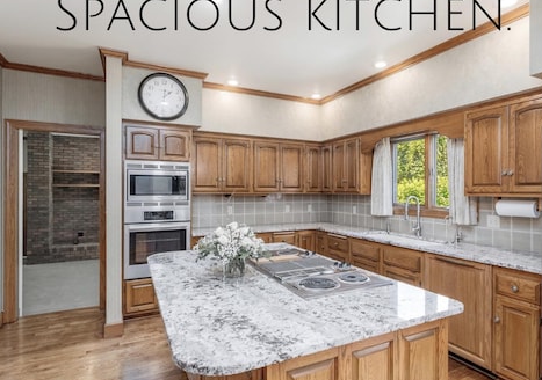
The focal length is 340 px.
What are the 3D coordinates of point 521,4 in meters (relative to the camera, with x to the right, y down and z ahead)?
(1.81, -1.34, 2.42)

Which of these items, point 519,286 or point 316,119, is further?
point 316,119

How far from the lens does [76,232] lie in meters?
7.06

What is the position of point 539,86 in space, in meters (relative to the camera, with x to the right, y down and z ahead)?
(1.90, -0.73, 2.36)

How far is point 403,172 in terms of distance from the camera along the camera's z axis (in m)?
4.06

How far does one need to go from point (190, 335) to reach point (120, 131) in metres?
2.77

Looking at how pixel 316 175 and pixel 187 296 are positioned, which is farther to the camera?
pixel 316 175

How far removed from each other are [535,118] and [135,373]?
3.58 m

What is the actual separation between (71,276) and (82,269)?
501 mm

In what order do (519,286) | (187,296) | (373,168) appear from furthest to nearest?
(373,168) → (519,286) → (187,296)

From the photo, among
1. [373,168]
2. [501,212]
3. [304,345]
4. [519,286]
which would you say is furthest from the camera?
[373,168]

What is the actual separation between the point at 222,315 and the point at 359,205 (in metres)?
3.62

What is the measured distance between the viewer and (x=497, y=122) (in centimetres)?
266

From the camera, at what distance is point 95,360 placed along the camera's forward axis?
2.87 meters

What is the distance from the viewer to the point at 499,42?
104 inches

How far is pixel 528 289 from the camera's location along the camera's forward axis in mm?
2187

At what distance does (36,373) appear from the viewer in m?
2.68

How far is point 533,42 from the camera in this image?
214 centimetres

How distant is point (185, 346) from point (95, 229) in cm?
706

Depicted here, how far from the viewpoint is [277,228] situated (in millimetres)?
4504

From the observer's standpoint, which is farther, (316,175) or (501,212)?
(316,175)

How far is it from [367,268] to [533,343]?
1679mm

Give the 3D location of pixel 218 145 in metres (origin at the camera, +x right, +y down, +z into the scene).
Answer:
(-0.67, -0.57, 4.37)
